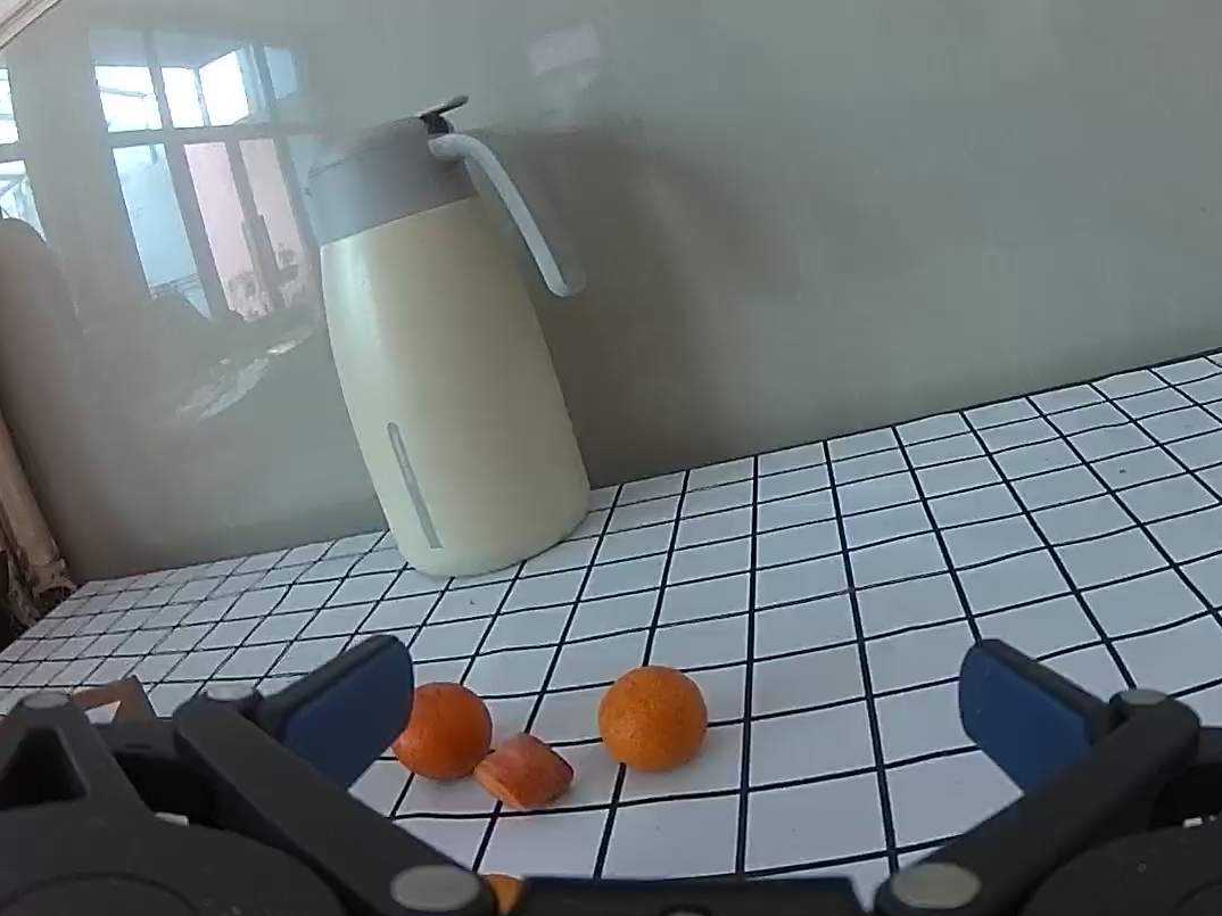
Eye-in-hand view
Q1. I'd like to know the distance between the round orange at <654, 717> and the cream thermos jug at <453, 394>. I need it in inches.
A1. 9.8in

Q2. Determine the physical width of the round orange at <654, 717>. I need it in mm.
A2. 39mm

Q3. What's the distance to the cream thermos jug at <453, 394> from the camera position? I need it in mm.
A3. 466mm

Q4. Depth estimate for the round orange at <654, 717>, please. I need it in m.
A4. 0.285m

